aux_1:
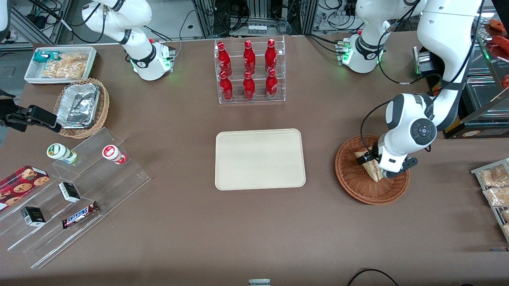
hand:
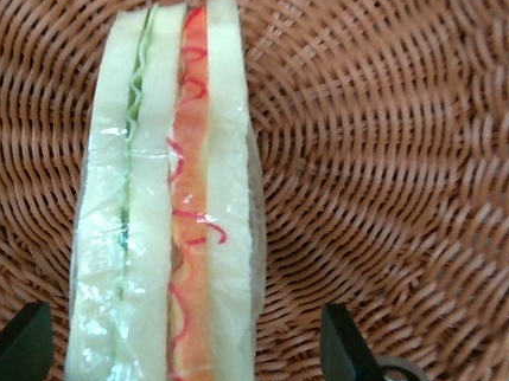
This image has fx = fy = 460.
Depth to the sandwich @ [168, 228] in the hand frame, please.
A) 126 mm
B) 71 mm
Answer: A
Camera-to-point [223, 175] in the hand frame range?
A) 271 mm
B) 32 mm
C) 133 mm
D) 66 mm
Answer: C
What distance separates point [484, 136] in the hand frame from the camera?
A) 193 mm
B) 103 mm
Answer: A
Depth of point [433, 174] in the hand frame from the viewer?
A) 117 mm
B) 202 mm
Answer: B
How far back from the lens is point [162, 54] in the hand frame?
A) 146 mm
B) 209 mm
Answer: A
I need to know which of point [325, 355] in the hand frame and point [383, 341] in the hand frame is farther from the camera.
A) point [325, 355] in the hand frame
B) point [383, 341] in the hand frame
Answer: B
